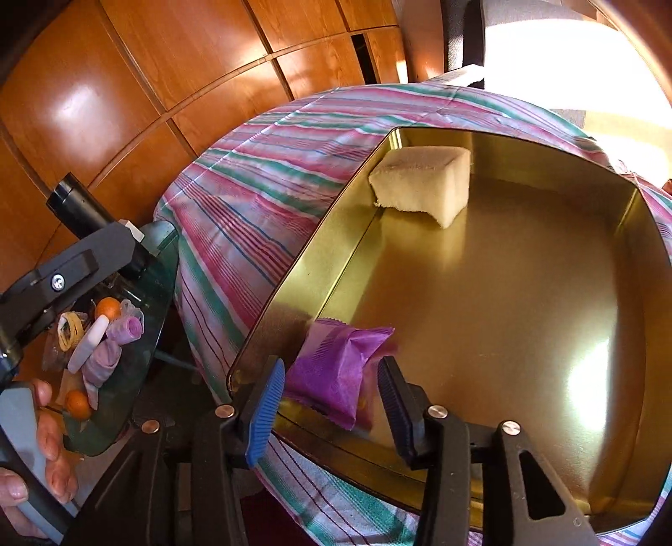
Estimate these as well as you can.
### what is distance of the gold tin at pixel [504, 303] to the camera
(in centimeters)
roughly 14.7 centimeters

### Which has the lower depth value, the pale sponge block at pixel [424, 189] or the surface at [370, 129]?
the pale sponge block at pixel [424, 189]

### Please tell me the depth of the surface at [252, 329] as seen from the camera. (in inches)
roughly 5.2 inches

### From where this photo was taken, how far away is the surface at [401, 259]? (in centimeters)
roughly 19.2 centimeters

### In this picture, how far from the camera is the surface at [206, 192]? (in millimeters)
roughly 390 millimeters

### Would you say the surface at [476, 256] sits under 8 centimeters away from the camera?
no

